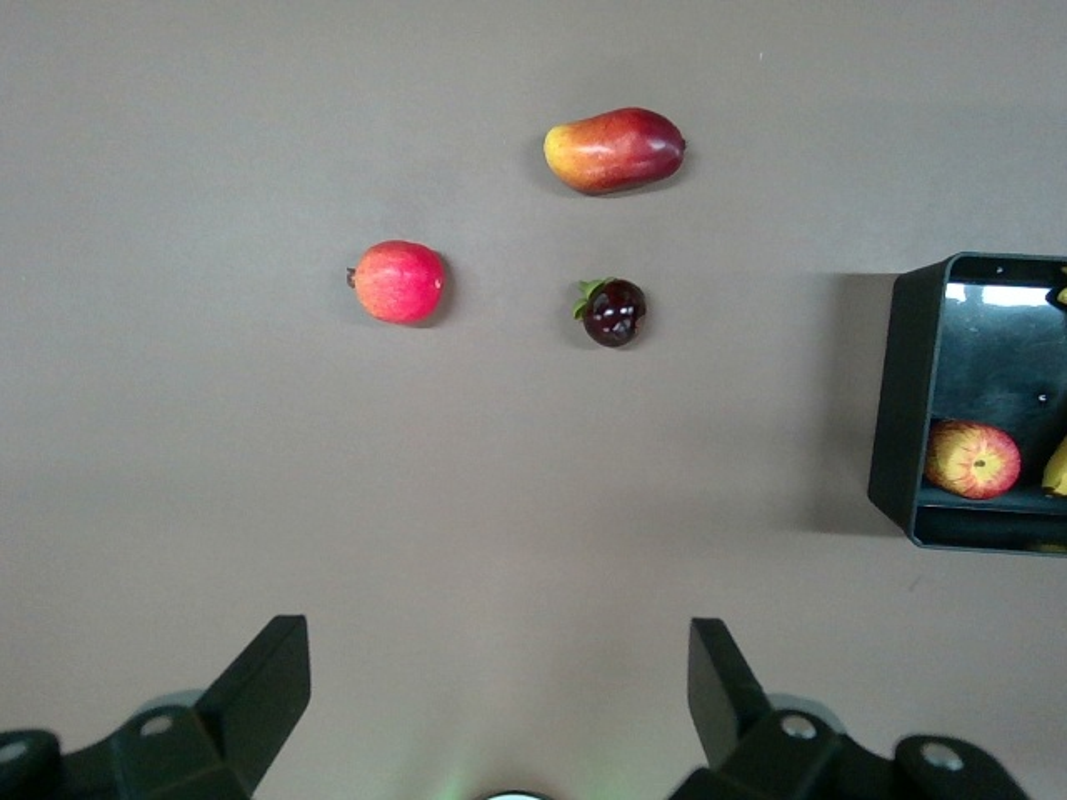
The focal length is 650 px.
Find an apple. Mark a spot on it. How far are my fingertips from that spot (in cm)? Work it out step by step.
Where the fingertips would meet: at (498, 651), depth ≈ 16.4 cm
Apple: at (976, 462), depth ≈ 55.5 cm
Forward = object depth - fingertip depth = 55.5 - 16.4 = 39.1 cm
Right of the fingertips ≈ 39.0 cm
Down from the fingertips ≈ -1.4 cm
Straight-line distance = √(forward² + right² + down²) = √(39.1² + 39.0² + (-1.4)²) = 55.2 cm
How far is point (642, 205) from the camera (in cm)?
60.8
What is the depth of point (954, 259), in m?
0.498
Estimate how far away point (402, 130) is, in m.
0.610
